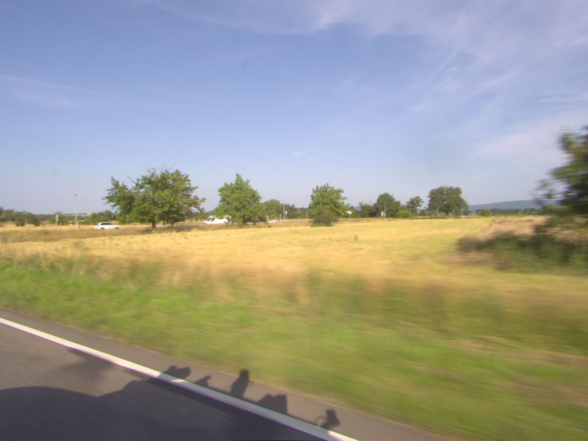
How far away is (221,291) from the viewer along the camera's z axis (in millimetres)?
7099

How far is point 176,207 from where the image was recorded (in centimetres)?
3852

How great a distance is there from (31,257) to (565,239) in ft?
56.5

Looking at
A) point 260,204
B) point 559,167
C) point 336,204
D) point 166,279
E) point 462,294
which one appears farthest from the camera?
point 336,204

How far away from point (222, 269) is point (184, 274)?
53.1 inches

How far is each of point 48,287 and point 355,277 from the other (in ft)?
22.4

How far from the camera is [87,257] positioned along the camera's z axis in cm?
1014

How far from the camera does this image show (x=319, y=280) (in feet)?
20.5

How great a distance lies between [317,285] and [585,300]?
354 centimetres

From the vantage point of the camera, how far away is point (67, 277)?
908 cm

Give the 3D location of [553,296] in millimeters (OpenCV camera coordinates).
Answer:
(3348, 939, 4817)

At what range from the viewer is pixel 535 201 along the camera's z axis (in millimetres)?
10071

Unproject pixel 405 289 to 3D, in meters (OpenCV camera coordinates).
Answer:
(1.60, 0.95, 5.27)

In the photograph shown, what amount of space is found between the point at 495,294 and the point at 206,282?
17.1ft

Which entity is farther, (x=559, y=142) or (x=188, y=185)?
(x=188, y=185)

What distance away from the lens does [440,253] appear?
12.7m

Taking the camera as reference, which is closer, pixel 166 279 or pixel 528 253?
pixel 166 279

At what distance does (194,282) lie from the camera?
782 cm

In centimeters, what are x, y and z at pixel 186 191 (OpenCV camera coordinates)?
(-1274, -332, 4194)

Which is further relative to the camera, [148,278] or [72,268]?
[72,268]

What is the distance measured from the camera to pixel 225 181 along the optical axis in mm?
52530

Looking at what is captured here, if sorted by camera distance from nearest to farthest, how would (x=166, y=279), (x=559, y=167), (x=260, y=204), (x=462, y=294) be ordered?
(x=462, y=294)
(x=166, y=279)
(x=559, y=167)
(x=260, y=204)

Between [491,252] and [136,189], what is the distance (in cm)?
3529
